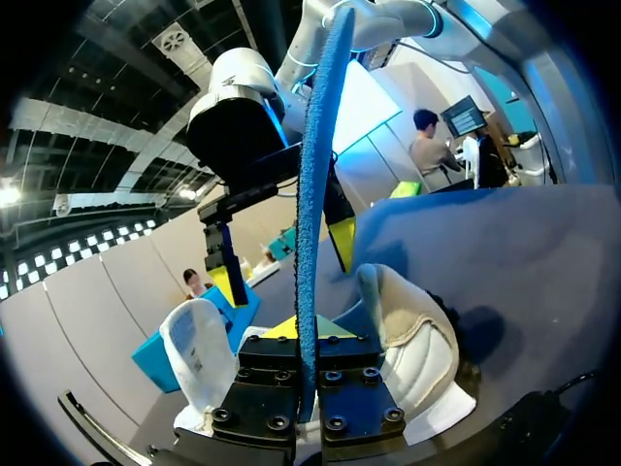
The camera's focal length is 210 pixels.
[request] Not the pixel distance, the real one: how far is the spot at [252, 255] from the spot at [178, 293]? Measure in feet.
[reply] 3.5 ft.
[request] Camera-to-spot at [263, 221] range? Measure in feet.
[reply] 7.9 ft.
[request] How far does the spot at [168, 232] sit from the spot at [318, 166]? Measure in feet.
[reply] 8.9 ft.
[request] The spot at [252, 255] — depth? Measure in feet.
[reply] 8.3 ft.
